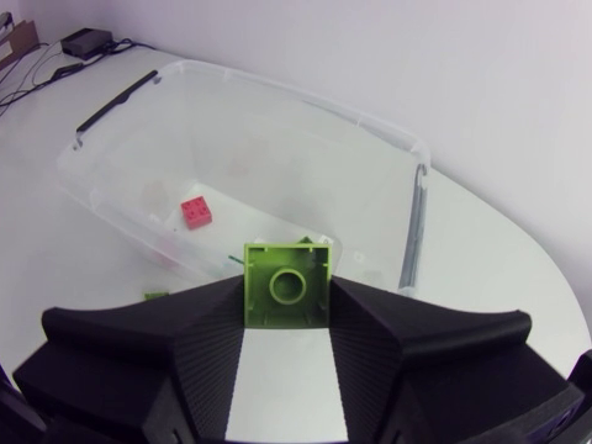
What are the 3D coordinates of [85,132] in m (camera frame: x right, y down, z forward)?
(-0.172, -0.071, 0.174)

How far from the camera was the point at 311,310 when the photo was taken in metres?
0.097

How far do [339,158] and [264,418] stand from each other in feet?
0.908

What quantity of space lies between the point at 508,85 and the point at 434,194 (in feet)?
0.768

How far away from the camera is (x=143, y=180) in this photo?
26.9cm

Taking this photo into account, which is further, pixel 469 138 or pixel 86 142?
pixel 469 138

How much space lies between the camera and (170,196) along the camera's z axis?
0.331m

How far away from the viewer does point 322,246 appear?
0.320 feet

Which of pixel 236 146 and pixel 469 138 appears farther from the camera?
pixel 469 138

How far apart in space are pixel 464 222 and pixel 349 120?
32.4cm

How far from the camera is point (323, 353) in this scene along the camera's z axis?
287mm

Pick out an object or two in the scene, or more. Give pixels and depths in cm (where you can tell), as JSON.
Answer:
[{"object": "clear plastic container", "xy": [265, 84]}, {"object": "lime brick", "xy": [286, 284], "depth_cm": 9.9}]

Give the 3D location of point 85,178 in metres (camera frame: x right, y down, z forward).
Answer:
(-0.179, -0.035, 0.188)

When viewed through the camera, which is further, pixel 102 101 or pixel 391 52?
pixel 102 101

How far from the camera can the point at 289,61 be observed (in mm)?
488

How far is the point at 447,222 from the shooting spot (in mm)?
419

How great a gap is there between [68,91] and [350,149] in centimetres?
71.6

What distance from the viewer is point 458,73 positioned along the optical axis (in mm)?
346
